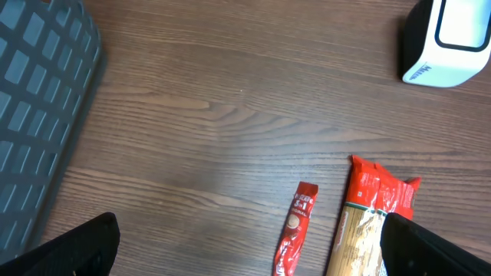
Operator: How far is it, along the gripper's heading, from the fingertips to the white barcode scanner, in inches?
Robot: 10.9
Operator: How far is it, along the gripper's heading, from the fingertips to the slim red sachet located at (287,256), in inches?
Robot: 5.5
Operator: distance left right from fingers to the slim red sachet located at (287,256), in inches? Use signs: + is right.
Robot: +2.0
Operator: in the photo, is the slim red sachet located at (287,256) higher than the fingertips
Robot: no
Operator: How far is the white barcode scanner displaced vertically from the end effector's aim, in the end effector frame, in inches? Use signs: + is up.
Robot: +2.3
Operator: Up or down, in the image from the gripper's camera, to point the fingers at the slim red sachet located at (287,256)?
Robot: down
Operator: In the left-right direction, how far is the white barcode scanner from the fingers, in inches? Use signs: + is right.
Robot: +10.2
